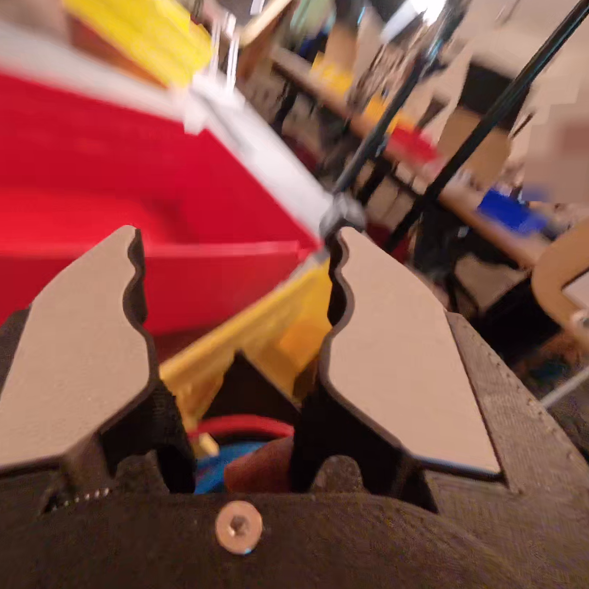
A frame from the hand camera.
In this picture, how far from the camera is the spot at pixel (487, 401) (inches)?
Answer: 3.1in
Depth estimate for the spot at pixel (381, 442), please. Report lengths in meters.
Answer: 0.070m
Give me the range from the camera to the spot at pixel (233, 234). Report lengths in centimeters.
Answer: 40.3cm
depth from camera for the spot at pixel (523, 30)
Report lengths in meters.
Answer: 4.453m
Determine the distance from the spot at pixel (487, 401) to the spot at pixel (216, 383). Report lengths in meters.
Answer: 0.188m
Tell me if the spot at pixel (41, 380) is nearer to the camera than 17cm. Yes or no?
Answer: yes
